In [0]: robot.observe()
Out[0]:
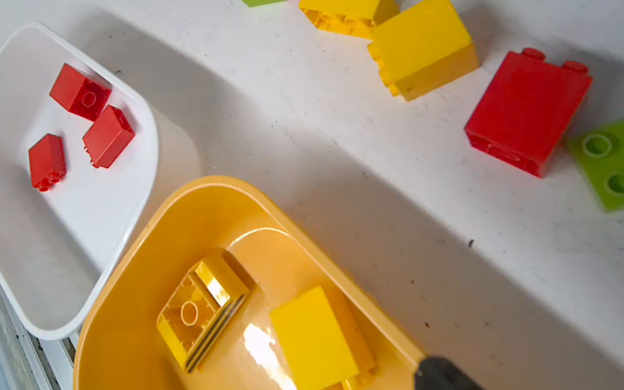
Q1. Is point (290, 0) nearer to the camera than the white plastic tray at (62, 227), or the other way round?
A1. point (290, 0)

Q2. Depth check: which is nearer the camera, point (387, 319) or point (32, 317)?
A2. point (387, 319)

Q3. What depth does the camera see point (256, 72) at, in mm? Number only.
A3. 304

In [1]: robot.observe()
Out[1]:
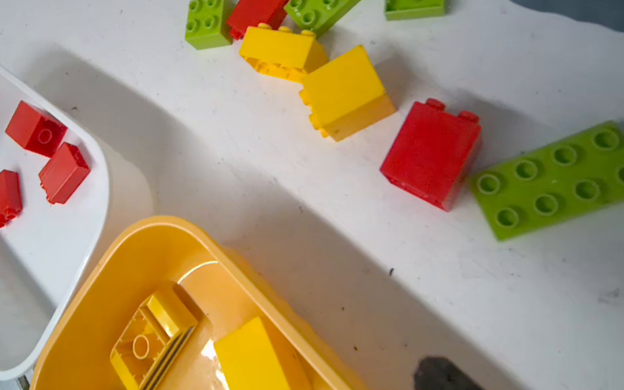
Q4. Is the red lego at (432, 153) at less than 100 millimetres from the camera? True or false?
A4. false

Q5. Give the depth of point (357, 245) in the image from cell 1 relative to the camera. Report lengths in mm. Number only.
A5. 271

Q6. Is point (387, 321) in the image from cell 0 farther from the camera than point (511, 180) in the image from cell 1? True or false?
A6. false

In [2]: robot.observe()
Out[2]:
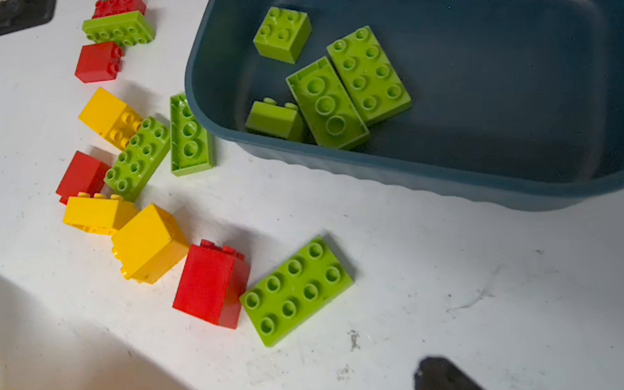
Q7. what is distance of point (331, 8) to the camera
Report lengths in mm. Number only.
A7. 342

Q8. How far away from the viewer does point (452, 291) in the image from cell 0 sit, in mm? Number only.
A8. 246

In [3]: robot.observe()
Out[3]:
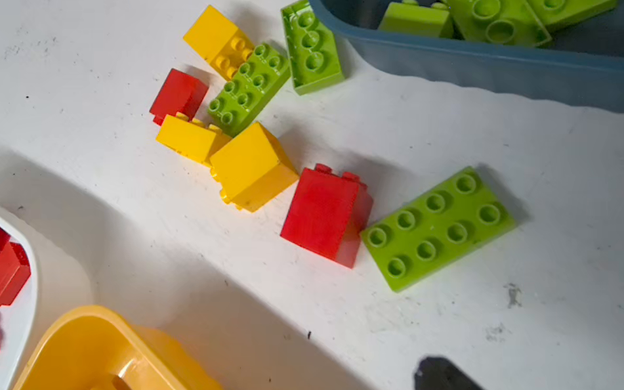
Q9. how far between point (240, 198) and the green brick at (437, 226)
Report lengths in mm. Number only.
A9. 105

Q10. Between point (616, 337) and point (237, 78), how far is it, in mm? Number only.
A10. 228

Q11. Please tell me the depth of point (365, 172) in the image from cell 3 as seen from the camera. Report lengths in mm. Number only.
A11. 273

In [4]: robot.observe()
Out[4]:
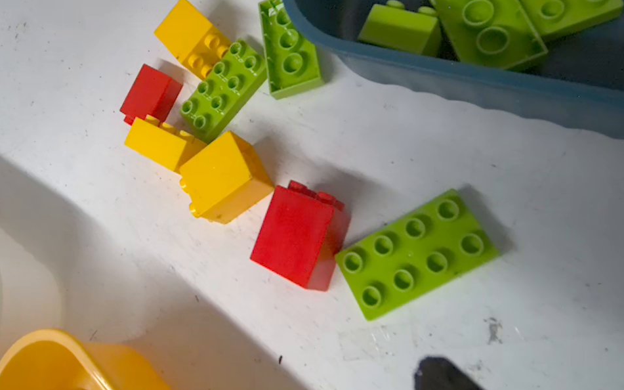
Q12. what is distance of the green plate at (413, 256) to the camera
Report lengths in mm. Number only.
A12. 227

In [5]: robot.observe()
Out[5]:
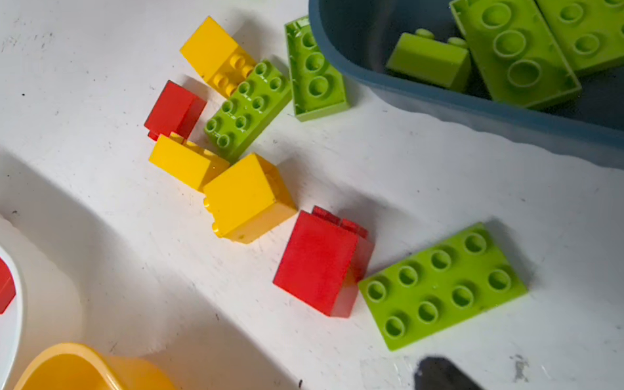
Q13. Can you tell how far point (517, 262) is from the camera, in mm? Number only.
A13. 234

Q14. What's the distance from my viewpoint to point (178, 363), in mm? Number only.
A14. 279

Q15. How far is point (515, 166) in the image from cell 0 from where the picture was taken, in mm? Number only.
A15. 238

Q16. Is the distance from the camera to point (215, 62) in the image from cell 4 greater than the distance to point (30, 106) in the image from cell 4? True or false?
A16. false

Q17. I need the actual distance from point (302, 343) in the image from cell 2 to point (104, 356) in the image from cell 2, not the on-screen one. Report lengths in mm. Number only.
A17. 141

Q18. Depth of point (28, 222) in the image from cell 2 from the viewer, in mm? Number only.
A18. 349

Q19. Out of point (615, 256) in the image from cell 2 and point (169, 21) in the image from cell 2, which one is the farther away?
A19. point (169, 21) in the image from cell 2

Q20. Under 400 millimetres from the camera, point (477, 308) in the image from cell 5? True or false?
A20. true

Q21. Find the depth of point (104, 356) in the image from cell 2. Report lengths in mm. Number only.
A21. 304

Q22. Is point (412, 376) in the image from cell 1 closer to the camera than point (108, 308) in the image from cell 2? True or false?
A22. true

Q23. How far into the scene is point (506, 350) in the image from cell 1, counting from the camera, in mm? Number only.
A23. 245

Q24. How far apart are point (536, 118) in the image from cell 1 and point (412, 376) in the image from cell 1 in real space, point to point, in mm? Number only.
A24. 135

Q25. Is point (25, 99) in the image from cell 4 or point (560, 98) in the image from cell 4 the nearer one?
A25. point (560, 98) in the image from cell 4

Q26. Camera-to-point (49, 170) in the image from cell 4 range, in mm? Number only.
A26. 332

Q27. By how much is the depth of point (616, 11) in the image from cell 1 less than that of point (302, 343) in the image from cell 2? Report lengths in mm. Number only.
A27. 65

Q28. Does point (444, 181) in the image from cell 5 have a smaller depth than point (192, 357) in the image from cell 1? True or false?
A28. true

